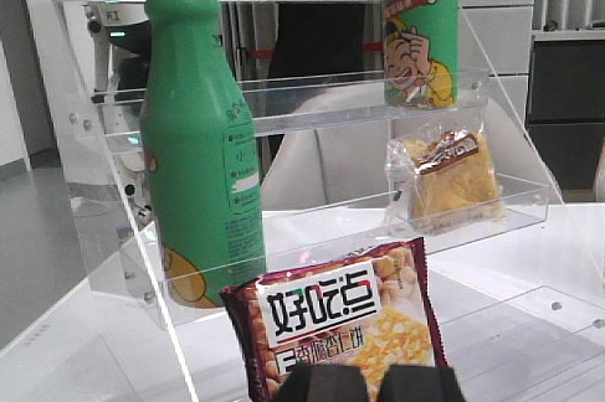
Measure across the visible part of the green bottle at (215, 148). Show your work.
Actual size ≈ 6.3 cm
Endpoints: (146, 159), (255, 142)
Apparent size = √((255 - 146)² + (159 - 142)²) = 110 px
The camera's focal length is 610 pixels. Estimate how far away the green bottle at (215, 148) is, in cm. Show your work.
Distance from the camera = focal length · actual size / apparent size = 610 · 6.3 / 110 = 34.9 cm
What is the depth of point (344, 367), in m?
0.11
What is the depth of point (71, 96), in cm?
41.3
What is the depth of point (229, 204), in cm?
36.2
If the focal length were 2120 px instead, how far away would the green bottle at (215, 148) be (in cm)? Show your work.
Distance from the camera = focal length · actual size / apparent size = 2120 · 6.3 / 110 = 121.4 cm
